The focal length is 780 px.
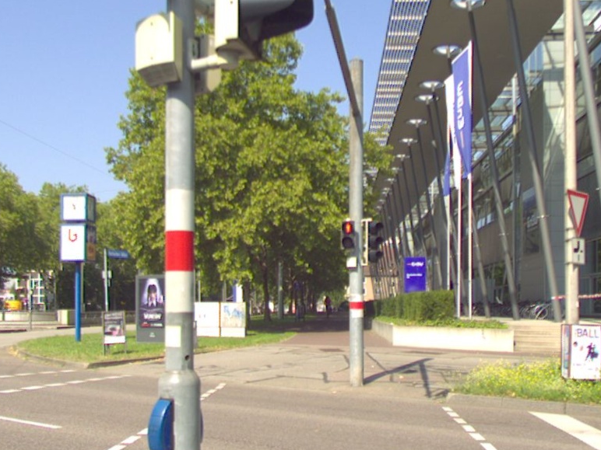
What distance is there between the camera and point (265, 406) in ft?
40.8

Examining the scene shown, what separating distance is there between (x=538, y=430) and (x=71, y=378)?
11311 millimetres

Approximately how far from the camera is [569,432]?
982 cm

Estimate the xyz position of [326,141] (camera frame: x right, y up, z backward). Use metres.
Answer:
(1.35, 4.25, -41.29)

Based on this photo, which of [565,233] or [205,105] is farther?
[565,233]

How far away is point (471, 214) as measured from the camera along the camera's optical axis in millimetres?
28128

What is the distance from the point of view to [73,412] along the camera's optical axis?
1130 cm

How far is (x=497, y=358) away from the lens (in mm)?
22009

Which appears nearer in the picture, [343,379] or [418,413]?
[418,413]

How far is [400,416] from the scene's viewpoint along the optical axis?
11104mm

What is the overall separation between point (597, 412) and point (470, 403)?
78.9 inches

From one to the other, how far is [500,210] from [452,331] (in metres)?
18.3

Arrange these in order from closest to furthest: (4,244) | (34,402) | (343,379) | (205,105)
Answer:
(205,105) → (34,402) → (343,379) → (4,244)

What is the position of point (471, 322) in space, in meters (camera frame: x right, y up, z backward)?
(6.10, -3.41, -27.69)

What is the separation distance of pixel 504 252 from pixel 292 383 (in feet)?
92.5

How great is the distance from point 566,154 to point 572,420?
4.32 metres

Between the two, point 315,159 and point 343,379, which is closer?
point 343,379

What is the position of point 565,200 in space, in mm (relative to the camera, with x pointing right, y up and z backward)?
(4339, 373, -12943)

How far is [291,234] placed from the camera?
142 feet

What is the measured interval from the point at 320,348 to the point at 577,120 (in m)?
15.7

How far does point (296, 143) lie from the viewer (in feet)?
128

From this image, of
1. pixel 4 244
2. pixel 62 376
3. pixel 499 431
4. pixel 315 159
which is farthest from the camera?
pixel 4 244

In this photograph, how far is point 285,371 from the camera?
60.2 feet
